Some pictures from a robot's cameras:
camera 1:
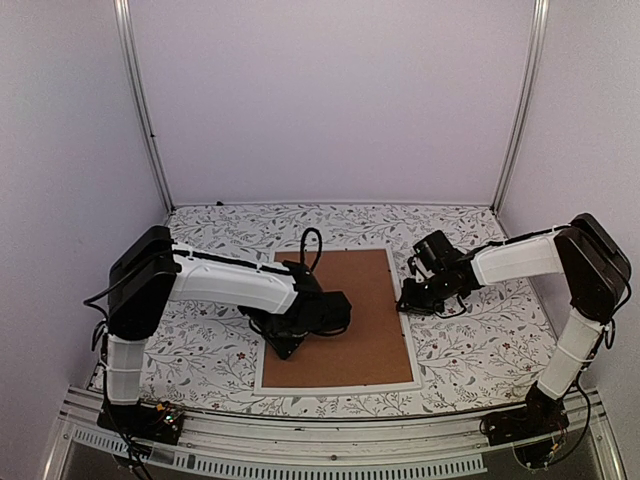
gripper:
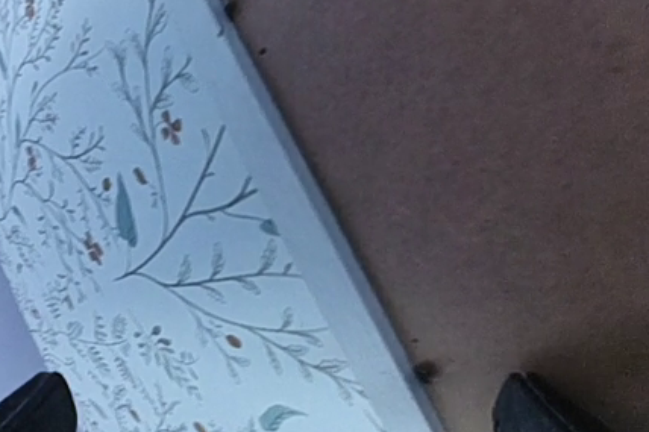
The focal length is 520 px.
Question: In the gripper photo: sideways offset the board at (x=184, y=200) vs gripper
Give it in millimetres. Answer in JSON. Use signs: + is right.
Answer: {"right_mm": -36}

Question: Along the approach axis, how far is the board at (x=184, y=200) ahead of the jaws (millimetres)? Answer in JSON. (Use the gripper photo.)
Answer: {"result_mm": 89}

